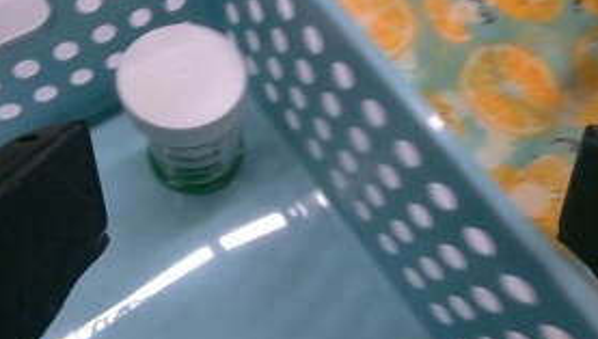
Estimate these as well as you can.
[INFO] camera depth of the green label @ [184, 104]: 14.5 centimetres
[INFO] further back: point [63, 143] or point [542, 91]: point [542, 91]
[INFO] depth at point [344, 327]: 17.4 centimetres
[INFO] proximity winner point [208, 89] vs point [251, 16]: point [208, 89]
